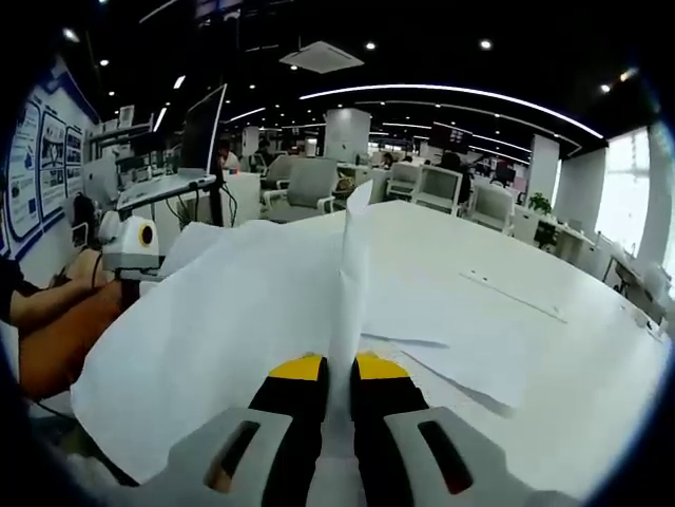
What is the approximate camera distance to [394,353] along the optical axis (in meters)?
0.232

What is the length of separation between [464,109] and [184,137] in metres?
5.606

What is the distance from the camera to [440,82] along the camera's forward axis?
2735 millimetres

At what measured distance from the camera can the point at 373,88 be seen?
3.609 meters

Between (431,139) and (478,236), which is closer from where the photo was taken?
(478,236)

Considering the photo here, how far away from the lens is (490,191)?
1840 mm

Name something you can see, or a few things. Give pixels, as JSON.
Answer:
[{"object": "white counter", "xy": [548, 275]}, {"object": "edge-on white paper sheet", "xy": [346, 285]}]

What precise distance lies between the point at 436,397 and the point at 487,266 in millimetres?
410

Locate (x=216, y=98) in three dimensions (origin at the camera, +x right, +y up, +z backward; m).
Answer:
(-0.305, 0.397, -0.391)

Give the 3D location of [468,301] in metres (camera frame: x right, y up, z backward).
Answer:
(0.224, -0.077, -0.327)

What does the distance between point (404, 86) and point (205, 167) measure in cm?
435.9

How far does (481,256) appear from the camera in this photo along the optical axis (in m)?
0.518

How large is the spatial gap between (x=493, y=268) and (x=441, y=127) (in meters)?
2.591

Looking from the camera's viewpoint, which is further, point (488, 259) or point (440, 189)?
point (440, 189)

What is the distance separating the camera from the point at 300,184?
80.34 inches

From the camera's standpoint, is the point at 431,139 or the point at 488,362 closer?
the point at 488,362

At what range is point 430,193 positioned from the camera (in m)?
2.156

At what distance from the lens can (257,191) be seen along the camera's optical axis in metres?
1.879
